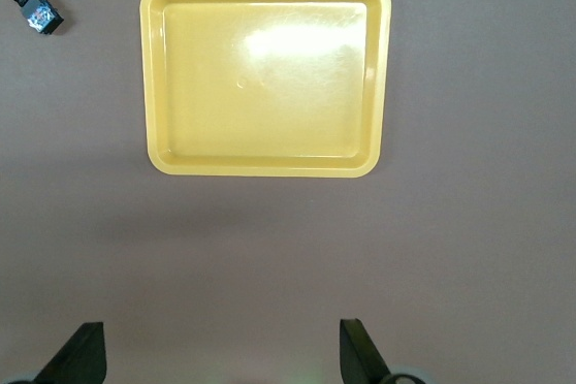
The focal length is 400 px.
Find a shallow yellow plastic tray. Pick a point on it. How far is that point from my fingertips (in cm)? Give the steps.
Where the fingertips would meet: at (222, 327), depth ≈ 16.4 cm
Shallow yellow plastic tray: at (265, 69), depth ≈ 57.0 cm
Forward = object depth − fingertip depth = 57.0 − 16.4 = 40.6 cm
Right of the fingertips ≈ 3.5 cm
Down from the fingertips ≈ -22.0 cm
Distance = √(forward² + right² + down²) = √(40.6² + 3.5² + (-22.0)²) = 46.3 cm
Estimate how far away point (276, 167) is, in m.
0.576
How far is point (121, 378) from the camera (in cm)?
71.5
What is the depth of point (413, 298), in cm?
63.6
